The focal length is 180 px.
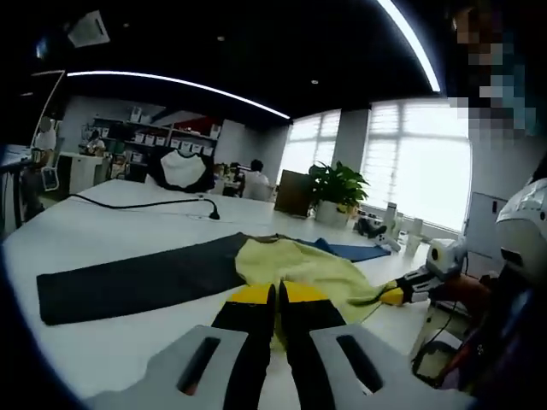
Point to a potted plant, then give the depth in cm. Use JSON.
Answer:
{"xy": [341, 189], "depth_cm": 93.7}

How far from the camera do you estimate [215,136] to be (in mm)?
4692

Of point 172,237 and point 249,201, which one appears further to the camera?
point 249,201

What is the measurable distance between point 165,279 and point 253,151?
558.6cm

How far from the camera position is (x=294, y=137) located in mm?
4263

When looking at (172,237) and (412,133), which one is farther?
(412,133)

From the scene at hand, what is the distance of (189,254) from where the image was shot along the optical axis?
28.7 cm

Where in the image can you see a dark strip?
[127, 278]

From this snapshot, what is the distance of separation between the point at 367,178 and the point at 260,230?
2.444 meters

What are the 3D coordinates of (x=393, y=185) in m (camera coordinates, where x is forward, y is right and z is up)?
(2.147, 1.593, 0.242)

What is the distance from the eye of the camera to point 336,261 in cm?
40.6

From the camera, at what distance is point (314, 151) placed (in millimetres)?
3625

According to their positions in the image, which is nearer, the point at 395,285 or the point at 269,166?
the point at 395,285

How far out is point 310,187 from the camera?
1071 millimetres

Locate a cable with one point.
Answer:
[146,204]

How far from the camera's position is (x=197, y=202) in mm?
746

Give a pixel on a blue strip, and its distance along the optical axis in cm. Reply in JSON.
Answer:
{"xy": [354, 252], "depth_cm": 53.7}

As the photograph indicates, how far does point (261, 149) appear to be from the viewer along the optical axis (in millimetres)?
5667

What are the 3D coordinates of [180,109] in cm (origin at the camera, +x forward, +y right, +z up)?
(417.0, -289.4, 273.2)

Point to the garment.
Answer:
[299, 266]

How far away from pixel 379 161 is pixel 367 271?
248.0 cm

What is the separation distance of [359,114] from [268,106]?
7.340 feet
